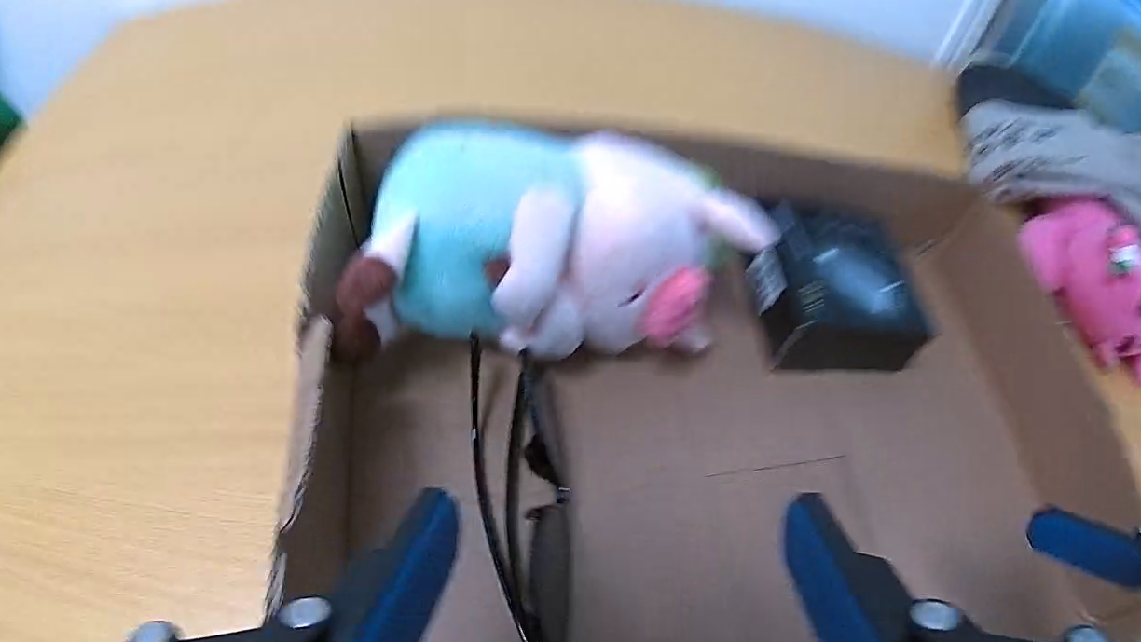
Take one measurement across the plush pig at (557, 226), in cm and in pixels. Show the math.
Actual span ≈ 10.5 cm
Edges: (556, 357), (558, 137)
Span in pixels = sqrt((558 - 556)^2 + (357 - 137)^2) = 220 px
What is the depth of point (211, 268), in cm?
28.0
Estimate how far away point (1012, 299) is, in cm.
35.0
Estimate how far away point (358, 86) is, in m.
0.412
